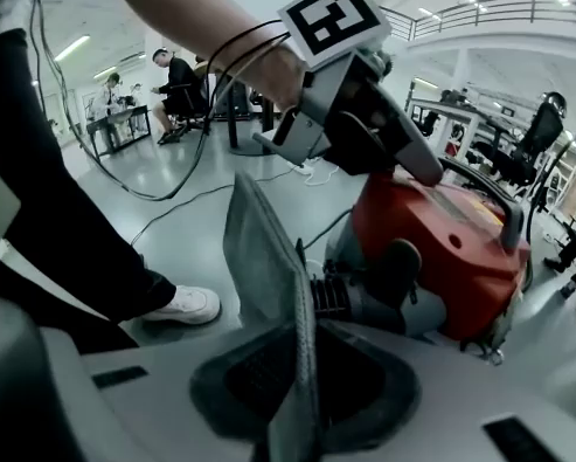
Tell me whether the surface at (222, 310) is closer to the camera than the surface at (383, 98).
nope
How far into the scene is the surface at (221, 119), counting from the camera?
about 288.4 cm
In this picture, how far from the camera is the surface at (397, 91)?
about 477.6 cm
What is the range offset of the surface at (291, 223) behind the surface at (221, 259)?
about 14.9 cm
